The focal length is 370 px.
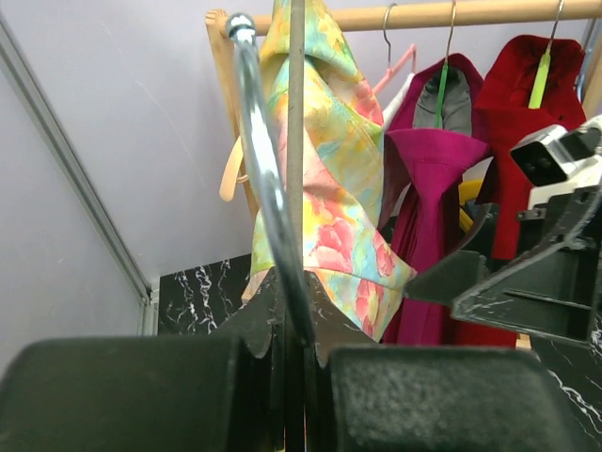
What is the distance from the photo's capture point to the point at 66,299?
610 mm

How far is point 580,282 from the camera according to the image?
0.745 ft

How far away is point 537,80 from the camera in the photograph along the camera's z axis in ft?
1.60

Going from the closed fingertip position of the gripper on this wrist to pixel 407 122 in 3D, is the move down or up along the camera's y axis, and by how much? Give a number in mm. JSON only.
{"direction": "up", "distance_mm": 191}

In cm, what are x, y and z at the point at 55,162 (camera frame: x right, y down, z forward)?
(-46.3, -12.5, 67.9)

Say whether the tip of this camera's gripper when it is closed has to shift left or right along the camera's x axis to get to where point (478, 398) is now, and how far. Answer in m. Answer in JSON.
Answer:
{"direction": "right", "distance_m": 0.017}

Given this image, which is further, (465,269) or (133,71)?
(133,71)

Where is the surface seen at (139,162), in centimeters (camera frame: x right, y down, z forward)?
(-34.0, -14.0, 76.4)

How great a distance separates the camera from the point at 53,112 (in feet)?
2.17

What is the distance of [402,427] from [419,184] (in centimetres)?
45.0

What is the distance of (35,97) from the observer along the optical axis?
62.8cm

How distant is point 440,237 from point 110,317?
66.5 cm

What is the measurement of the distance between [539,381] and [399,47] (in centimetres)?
80.7

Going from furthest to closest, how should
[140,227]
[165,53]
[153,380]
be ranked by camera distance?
1. [140,227]
2. [165,53]
3. [153,380]

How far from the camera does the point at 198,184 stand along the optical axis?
831 millimetres

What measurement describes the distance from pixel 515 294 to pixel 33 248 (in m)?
0.64

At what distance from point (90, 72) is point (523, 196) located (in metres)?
0.71

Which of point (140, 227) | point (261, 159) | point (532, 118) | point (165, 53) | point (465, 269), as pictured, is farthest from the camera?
point (140, 227)

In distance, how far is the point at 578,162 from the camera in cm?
27.6

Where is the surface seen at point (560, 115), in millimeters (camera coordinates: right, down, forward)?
(318, -141, 448)

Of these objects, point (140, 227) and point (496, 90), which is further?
point (140, 227)

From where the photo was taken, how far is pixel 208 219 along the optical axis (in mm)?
899

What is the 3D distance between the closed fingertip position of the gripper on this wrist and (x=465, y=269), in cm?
23.3

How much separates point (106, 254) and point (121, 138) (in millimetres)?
265

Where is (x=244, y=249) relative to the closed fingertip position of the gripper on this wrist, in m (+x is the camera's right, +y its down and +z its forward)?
(-0.154, 0.033, 0.837)

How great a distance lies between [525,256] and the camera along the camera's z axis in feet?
0.77

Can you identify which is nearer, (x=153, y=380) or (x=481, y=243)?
(x=153, y=380)
